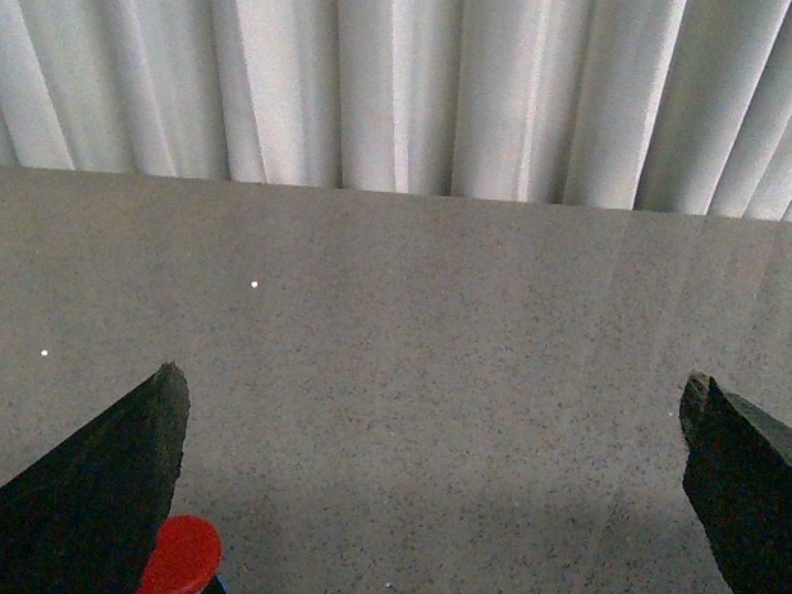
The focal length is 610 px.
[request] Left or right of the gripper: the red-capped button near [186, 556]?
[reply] left
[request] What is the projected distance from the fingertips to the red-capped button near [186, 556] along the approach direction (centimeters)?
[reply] 6.5
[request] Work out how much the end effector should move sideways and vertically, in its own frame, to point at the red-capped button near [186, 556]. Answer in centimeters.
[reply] 8.0 to the left; 14.3 down
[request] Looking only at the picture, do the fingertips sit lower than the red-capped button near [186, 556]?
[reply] no
